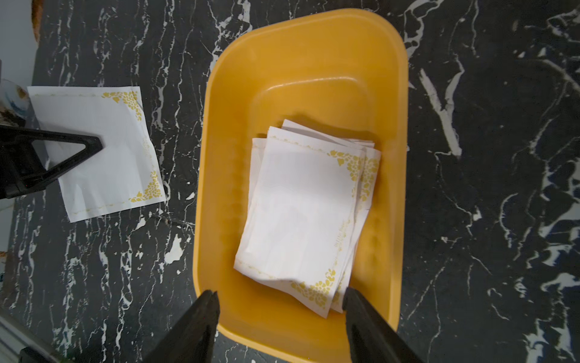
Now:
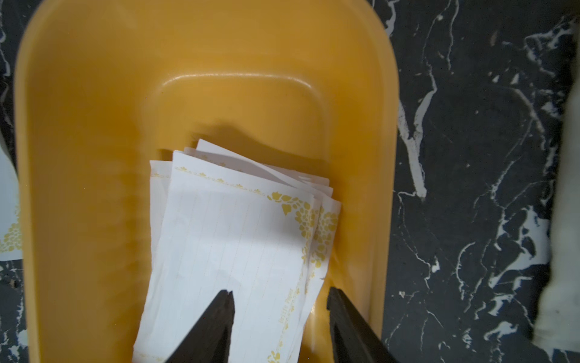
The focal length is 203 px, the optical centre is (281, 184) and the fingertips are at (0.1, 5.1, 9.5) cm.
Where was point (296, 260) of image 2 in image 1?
[348, 198]
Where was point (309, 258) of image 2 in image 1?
[357, 195]
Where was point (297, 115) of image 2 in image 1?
[348, 102]
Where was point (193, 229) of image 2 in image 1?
[277, 177]
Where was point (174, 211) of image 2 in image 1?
[267, 165]
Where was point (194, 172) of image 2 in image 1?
[281, 139]
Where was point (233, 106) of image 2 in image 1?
[305, 101]
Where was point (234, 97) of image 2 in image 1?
[305, 95]
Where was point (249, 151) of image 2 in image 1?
[315, 127]
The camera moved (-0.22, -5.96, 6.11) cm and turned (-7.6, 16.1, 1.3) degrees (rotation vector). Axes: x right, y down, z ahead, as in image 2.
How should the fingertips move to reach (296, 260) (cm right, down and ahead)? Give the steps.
Same point in image 1: (348, 198)
Lens distortion: small
Corrected for the turn = (348, 198) rotated by (7.6, -16.1, -1.3) degrees = (289, 170)
Parallax in y = 170 - 260 = -90 px
Pixels from centre = 170 - 184 = -14 px
Depth = (focal length · move down - pixels from centre · move ahead) / parallax = (203 · (-5.96) - (-14) · 6.11) / (-90) = (-1209.88 - (-85.54)) / (-90) = -1124.34 / (-90) = 12.5 cm
Right of the camera ≈ 0.9 cm
Down from the camera ≈ 4.3 cm
Offset = (right, down, depth) - fingertips = (0.9, 4.3, 12.5) - (0.1, 5.1, 9.5) = (0.8, -0.8, 3.0) cm
Is that point where the fingertips would close? no
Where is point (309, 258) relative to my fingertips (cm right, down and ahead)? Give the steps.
Same point in image 1: (357, 195)
Lens distortion: small
Corrected for the turn = (357, 195) rotated by (7.6, -16.1, -1.3) degrees = (297, 167)
Parallax in y = 167 - 258 = -91 px
Pixels from centre = 167 - 184 = -17 px
Depth = (focal length · move down - pixels from centre · move ahead) / parallax = (203 · (-5.96) - (-17) · 6.11) / (-91) = (-1209.88 - (-103.87)) / (-91) = -1106.01 / (-91) = 12.2 cm
Right of the camera ≈ 1.7 cm
Down from the camera ≈ 4.2 cm
Offset = (right, down, depth) - fingertips = (1.7, 4.2, 12.2) - (0.1, 5.1, 9.5) = (1.6, -0.9, 2.7) cm
Is that point where the fingertips would close? no
